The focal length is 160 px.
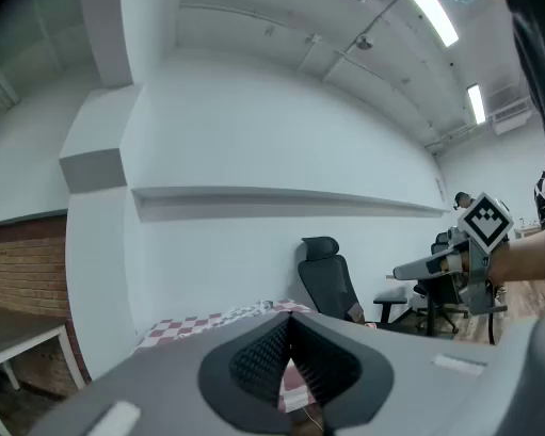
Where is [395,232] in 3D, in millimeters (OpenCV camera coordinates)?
(1453, 156, 1601)

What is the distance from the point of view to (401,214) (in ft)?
5.754

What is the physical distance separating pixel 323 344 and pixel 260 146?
1154 millimetres

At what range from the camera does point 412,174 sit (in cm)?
191.7

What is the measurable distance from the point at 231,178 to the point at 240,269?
1.802 feet

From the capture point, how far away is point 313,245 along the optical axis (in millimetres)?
1038

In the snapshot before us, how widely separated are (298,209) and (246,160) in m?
0.509

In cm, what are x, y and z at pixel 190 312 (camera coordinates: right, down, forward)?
(-48.3, 53.4, 79.0)

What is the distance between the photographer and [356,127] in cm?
162.2

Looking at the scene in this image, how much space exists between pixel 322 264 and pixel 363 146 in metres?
1.402

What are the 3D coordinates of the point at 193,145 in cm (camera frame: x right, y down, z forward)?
(-48.1, -44.4, 90.8)

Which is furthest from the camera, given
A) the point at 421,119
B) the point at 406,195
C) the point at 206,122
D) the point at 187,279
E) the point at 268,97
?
the point at 421,119

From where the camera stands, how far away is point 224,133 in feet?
3.287

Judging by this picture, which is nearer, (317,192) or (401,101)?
(317,192)

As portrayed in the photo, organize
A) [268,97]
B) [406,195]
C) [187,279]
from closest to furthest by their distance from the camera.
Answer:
[187,279], [268,97], [406,195]

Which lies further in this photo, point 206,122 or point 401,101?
point 401,101

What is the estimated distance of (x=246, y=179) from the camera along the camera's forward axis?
38.12 inches

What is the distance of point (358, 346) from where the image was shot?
55 mm

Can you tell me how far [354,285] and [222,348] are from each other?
1.457 meters

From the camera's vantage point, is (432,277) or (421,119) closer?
(432,277)

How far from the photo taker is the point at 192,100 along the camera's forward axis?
0.982 meters

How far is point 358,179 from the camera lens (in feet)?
4.464

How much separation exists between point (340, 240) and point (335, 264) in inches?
10.55
